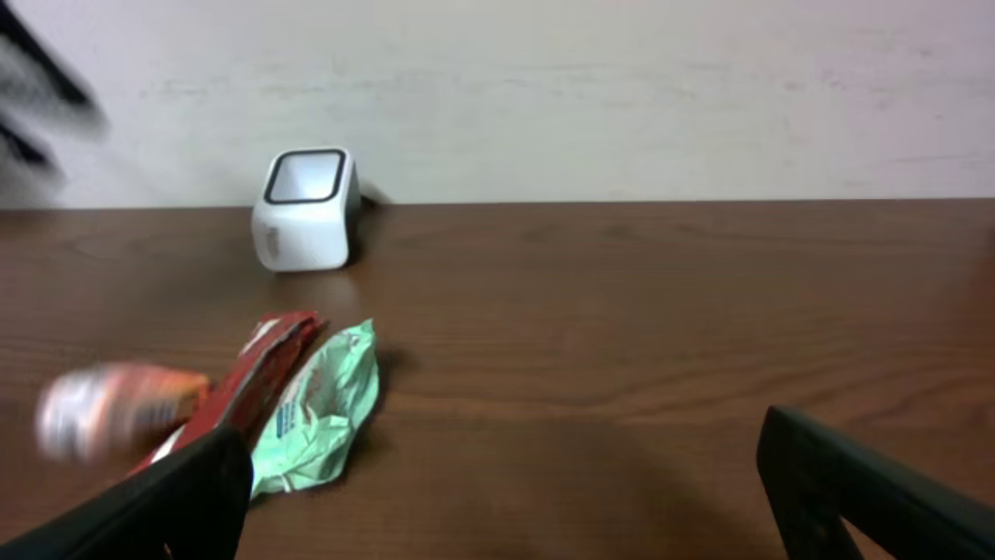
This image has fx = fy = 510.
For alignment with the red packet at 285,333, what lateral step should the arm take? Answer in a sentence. The side offset from the fingertips to the red packet at 285,333 works out to 0.150m to the left.
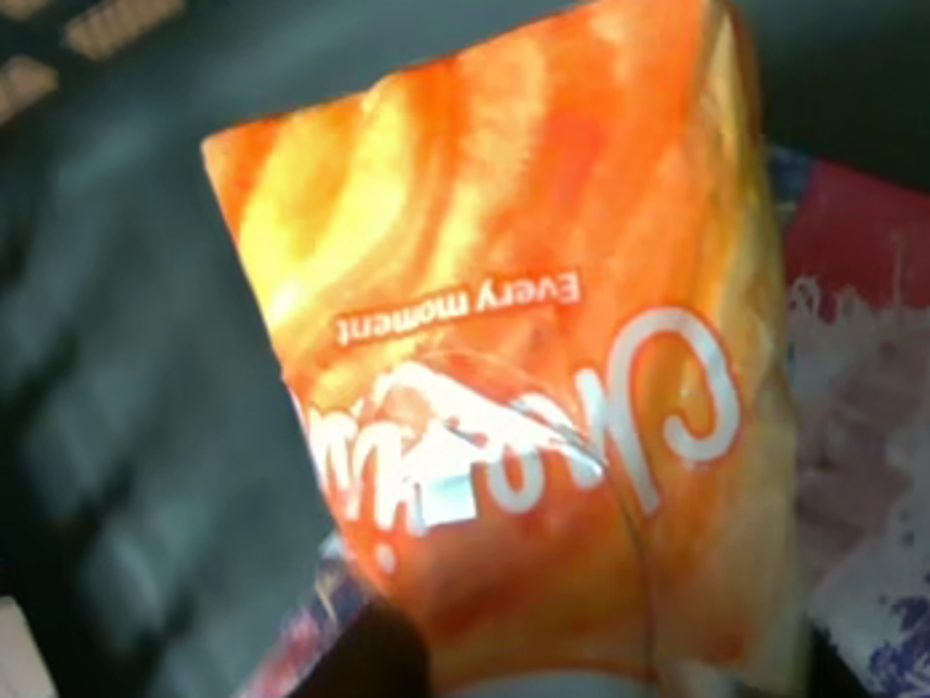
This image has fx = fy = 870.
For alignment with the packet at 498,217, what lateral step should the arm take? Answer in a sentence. The side offset from the fingertips to the packet at 498,217 works out to 0.006m to the left.
